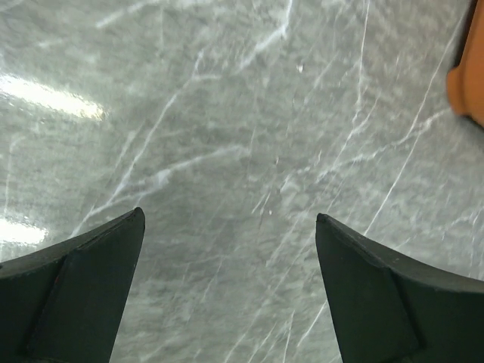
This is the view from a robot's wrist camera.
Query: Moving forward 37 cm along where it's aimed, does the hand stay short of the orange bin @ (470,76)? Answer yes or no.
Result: No
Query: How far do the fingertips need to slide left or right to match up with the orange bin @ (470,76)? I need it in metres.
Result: 0.314 right
